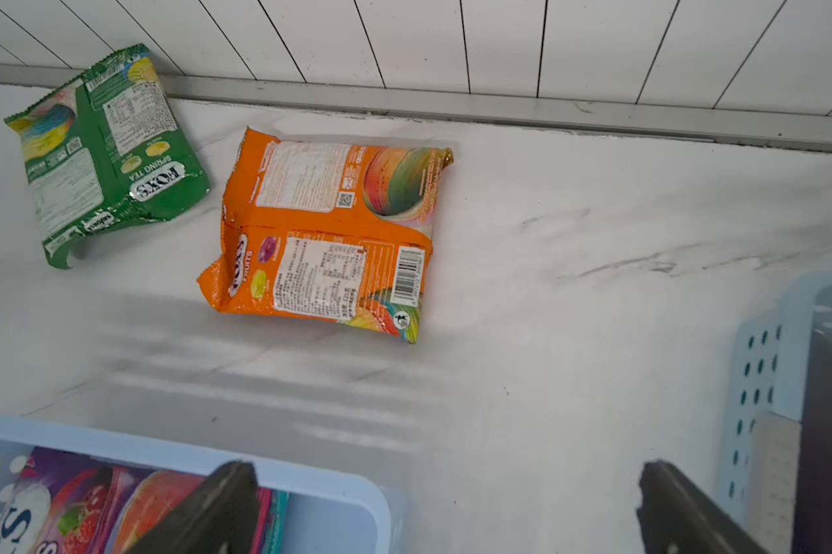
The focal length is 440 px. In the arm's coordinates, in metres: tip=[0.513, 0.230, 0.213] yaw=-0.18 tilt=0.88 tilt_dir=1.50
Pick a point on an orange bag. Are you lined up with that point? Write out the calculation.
Orange bag: at (327, 246)
Where the gripper would land if it went straight down: (485, 456)
Error right in the image ≈ -0.103 m
Error up in the image ≈ 0.119 m
Image right, in the arm's axes = (cos(yaw), sin(yaw)) = (cos(-0.18), sin(-0.18)) = (0.984, -0.179)
Image up, in the arm's axes = (-sin(yaw), cos(yaw)) = (0.179, 0.984)
Move = error right × image right + error up × image up = -0.103 × (0.984, -0.179) + 0.119 × (0.179, 0.984) = (-0.080, 0.136) m
New position = tip + move = (0.513, 0.230) + (-0.080, 0.136) = (0.433, 0.366) m
Length of the move = √((-0.080)² + 0.136²) = 0.158 m
Lined up (within 0.02 m)? 0.158 ≥ 0.02, so no
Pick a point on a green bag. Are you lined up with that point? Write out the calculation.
Green bag: at (113, 167)
Where the gripper would land if it went straight down: (485, 456)
Error right in the image ≈ -0.297 m
Error up in the image ≈ 0.195 m
Image right, in the arm's axes = (cos(yaw), sin(yaw)) = (cos(-0.18), sin(-0.18)) = (0.984, -0.179)
Image up, in the arm's axes = (-sin(yaw), cos(yaw)) = (0.179, 0.984)
Move = error right × image right + error up × image up = -0.297 × (0.984, -0.179) + 0.195 × (0.179, 0.984) = (-0.257, 0.245) m
New position = tip + move = (0.513, 0.230) + (-0.257, 0.245) = (0.256, 0.475) m
Length of the move = √((-0.257)² + 0.245²) = 0.355 m
Lined up (within 0.02 m)? 0.355 ≥ 0.02, so no
